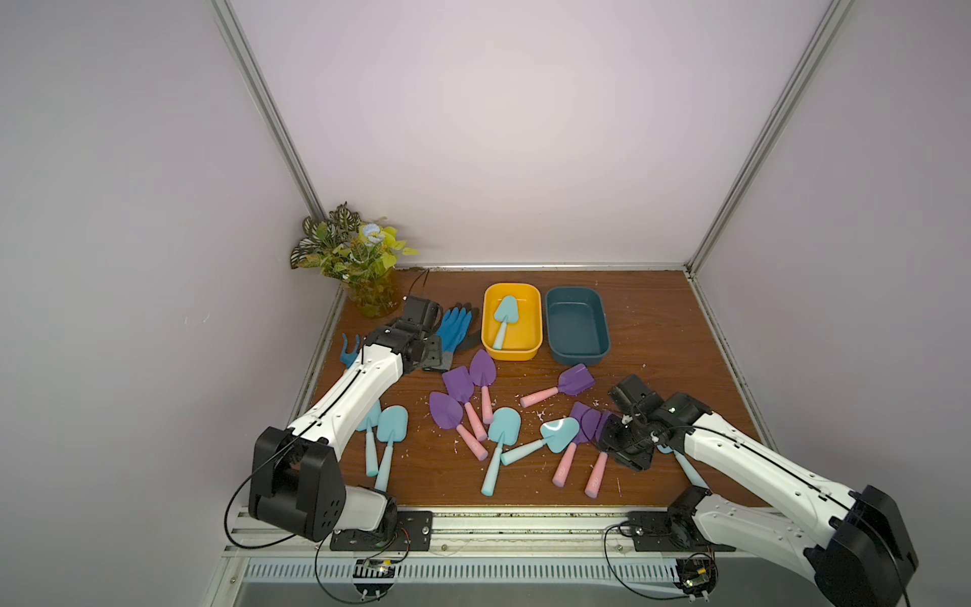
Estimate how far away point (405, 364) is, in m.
0.604
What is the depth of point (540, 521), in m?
0.768
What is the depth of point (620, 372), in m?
0.996
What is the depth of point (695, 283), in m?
1.245
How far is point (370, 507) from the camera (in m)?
0.615
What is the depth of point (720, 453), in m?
0.506
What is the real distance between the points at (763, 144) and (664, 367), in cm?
60.9
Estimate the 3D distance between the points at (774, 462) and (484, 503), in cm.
54.5
